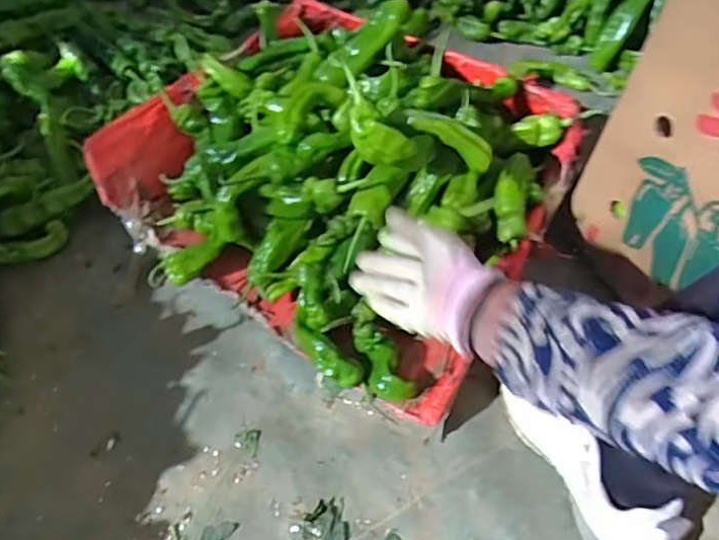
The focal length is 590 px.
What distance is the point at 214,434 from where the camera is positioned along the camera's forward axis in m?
0.719

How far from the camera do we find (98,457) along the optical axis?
0.703 m

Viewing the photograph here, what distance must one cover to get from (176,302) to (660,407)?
64.8 centimetres

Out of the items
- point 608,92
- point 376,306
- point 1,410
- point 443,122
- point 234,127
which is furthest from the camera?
point 608,92

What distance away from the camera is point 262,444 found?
2.333 ft

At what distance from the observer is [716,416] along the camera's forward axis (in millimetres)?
332

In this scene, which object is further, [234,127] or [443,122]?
[234,127]

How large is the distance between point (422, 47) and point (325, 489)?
2.021 ft

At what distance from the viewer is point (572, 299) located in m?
0.420

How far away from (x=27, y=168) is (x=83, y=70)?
0.196 meters

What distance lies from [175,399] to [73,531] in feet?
0.589

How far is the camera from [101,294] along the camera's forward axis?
0.838m

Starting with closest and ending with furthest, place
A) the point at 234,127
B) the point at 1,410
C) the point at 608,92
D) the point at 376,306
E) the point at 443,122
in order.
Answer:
the point at 376,306 < the point at 443,122 < the point at 1,410 < the point at 234,127 < the point at 608,92

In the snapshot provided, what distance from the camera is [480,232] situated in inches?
28.53

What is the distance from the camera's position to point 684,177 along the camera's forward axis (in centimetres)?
61.9

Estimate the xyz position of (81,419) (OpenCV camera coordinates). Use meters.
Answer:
(-0.348, 0.188, 0.731)

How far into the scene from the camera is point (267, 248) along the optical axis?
73.5 centimetres

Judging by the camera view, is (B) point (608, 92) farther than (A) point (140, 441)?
Yes

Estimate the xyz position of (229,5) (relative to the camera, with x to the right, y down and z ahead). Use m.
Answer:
(-0.250, -0.507, 1.131)

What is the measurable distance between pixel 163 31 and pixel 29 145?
30.6cm

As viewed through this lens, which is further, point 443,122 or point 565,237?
point 565,237

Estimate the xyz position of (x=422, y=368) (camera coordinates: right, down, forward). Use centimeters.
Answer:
(7.8, 12.1, 72.8)

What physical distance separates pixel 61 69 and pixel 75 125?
0.132 meters
